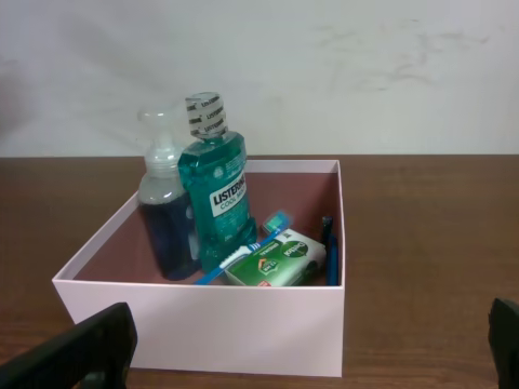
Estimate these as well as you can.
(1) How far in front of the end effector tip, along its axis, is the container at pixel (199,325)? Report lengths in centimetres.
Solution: 10.6 cm
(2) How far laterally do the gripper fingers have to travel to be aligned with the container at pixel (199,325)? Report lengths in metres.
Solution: left by 0.070 m
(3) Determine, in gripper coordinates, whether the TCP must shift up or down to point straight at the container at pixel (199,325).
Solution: down
